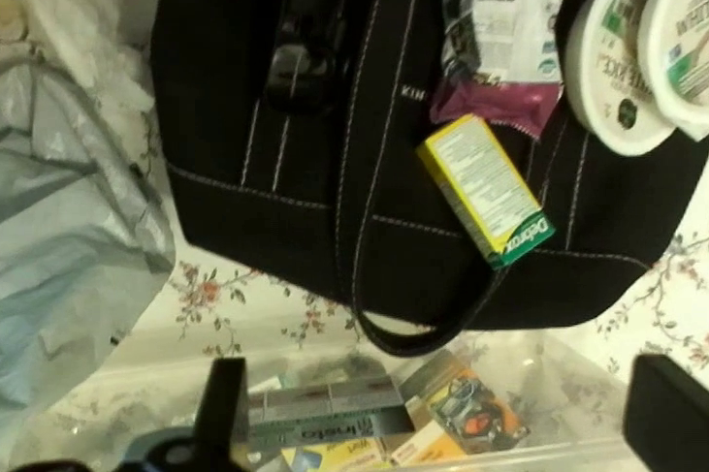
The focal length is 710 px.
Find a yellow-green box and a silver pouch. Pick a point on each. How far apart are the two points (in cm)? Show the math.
Yellow-green box: pixel (483, 194), depth: about 49.2 cm
Silver pouch: pixel (517, 13), depth: about 45.4 cm
Offset in the image plane: about 11.1 cm
Depth offset = 49.2 - 45.4 = 3.8 cm
Straight-line distance = sqrt(offset in the image plane^2 + depth offset^2) = sqrt(11.1^2 + 3.8^2) = 11.7 cm
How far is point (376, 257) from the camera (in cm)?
53.0
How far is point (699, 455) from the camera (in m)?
0.13
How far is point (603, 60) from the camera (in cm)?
50.7
